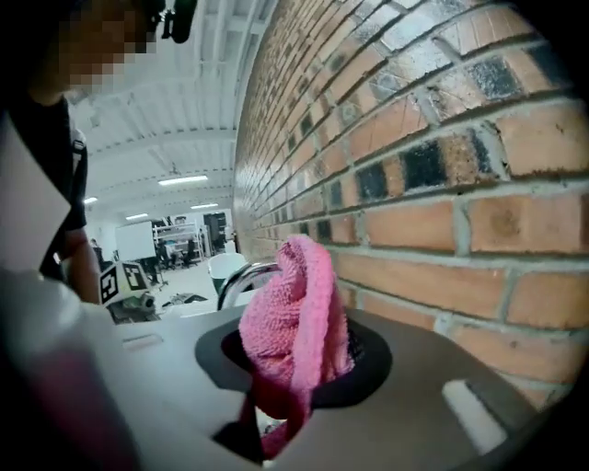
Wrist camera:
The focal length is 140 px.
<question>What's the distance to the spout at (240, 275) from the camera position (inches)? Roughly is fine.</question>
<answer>6 inches</answer>
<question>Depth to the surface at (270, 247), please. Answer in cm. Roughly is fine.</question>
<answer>68 centimetres</answer>
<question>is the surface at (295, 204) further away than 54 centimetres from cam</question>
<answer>no</answer>
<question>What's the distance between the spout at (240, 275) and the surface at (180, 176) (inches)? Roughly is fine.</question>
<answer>174 inches</answer>
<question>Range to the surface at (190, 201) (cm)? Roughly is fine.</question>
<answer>370 centimetres</answer>
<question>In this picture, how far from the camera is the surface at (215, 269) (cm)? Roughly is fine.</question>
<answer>203 centimetres</answer>
